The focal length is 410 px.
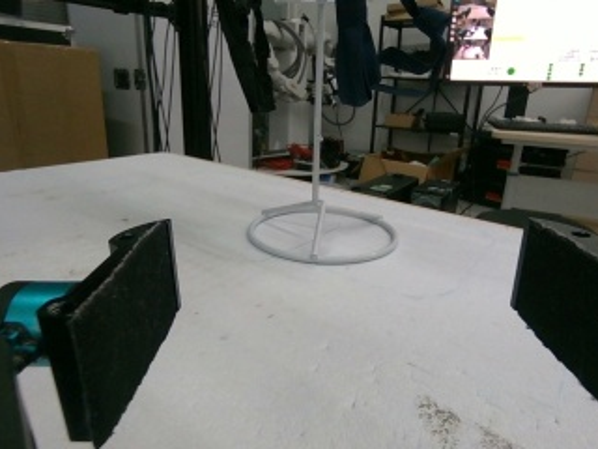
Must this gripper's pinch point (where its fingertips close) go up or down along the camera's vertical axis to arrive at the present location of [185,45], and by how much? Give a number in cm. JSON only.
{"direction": "up", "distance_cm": 64.2}

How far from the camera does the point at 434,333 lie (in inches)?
9.17

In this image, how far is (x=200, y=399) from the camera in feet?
0.59

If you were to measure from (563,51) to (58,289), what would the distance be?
1814 millimetres

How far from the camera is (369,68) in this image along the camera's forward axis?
26.7 centimetres

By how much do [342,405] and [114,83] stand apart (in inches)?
98.84

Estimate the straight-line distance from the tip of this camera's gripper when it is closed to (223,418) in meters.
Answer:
0.10

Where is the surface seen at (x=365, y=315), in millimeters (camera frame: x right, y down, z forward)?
(41, 56, 250)

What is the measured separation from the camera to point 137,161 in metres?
0.67

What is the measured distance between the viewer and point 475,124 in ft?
9.54

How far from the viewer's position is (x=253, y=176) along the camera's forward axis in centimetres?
58.8

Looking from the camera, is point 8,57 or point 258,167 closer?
point 8,57

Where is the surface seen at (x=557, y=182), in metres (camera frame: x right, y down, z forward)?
(1.051, -0.171, 1.629)

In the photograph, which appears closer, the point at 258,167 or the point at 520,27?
the point at 520,27

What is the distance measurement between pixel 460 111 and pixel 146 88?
2.18 metres

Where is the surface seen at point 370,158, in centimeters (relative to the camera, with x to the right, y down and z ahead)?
(49.2, -45.4, 277.3)

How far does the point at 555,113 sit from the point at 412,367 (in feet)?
9.94

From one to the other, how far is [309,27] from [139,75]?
140.3 cm

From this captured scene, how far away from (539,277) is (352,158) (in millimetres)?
3330

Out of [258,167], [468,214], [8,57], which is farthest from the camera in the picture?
[258,167]

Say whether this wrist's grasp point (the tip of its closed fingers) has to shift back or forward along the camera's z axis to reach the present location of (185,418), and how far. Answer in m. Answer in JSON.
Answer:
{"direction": "forward", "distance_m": 0.058}

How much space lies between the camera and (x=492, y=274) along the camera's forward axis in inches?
12.14

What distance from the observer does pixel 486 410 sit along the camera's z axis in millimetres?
178

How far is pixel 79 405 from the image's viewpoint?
0.06 metres

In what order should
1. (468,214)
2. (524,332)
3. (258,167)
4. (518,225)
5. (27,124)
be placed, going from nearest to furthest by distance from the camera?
1. (524,332)
2. (518,225)
3. (27,124)
4. (468,214)
5. (258,167)

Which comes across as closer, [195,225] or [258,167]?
[195,225]

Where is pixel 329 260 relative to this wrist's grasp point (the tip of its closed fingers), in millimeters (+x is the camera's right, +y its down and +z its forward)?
(14, 22, 205)
